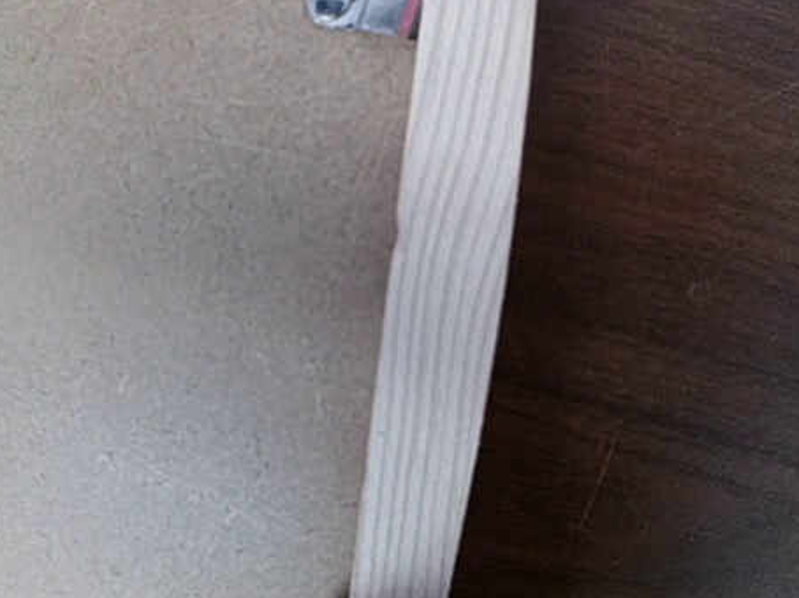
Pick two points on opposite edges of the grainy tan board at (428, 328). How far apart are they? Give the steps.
Physical size ≈ 1.4 cm
Edge pixels: (385, 323), (495, 337)
Size in pixels = √((495 − 385)² + (337 − 323)²) = 111 px
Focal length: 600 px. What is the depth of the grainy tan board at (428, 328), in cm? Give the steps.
Depth = focal length × physical size ÷ size in pixels = 600 × 1.4 ÷ 111 = 7.6 cm
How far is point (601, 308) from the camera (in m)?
0.09
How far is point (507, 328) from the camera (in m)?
0.09
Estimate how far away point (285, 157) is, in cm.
9.0
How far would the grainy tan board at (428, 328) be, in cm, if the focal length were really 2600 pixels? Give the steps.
Depth = focal length × physical size ÷ size in pixels = 2600 × 1.4 ÷ 111 = 32.8 cm
